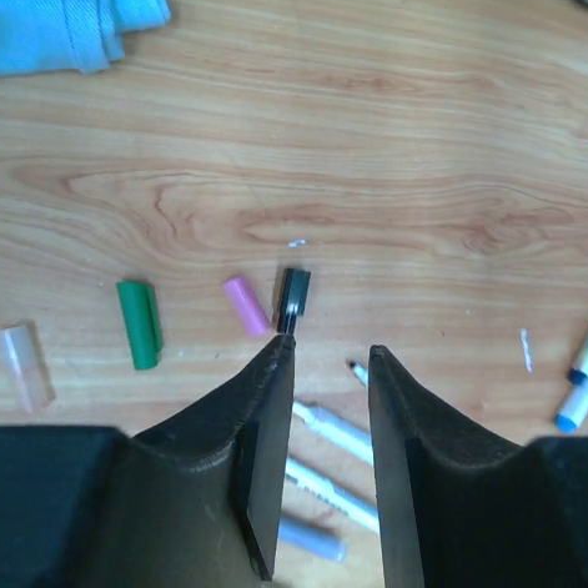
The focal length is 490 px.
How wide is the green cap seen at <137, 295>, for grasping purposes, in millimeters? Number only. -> 14
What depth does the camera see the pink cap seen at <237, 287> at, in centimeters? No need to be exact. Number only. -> 24
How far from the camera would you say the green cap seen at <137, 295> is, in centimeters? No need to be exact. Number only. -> 22
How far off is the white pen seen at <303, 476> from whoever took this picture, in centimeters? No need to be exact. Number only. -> 25
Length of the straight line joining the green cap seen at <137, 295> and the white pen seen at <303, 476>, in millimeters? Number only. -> 122
